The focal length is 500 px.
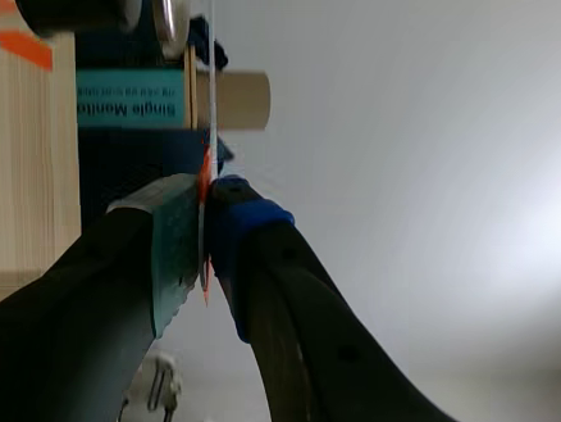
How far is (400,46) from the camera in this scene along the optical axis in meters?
1.103

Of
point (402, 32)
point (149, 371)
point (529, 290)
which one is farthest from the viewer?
point (149, 371)

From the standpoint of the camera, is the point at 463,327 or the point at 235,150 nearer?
the point at 235,150

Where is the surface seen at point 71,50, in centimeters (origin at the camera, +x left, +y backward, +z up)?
(20.5, -47.0, 15.6)

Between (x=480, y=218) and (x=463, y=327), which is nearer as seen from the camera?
(x=480, y=218)

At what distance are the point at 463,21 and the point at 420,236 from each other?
2.340 ft

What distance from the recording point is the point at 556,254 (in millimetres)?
1681

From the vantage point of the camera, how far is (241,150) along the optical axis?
129.5cm

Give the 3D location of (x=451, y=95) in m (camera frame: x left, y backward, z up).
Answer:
(-0.407, -1.202, 0.276)

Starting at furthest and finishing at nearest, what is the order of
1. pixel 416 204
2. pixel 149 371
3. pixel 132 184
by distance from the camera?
pixel 149 371 > pixel 416 204 > pixel 132 184

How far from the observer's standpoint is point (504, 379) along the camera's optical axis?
2.413 metres

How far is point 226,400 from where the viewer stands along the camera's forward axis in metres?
2.423

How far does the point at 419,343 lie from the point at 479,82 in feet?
4.213

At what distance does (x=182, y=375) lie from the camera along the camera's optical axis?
230.4 cm

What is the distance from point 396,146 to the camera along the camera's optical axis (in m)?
1.311

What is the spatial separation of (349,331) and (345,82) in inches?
44.99

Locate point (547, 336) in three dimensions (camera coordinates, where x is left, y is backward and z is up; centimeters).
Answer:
(-108.1, -210.9, -50.7)

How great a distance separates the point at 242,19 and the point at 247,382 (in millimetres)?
1833

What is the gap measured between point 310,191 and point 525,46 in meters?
0.634

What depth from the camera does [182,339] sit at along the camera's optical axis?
6.700 feet

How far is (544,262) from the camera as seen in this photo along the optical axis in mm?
1711

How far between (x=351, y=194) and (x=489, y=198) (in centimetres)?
40.1

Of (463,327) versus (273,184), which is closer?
(273,184)
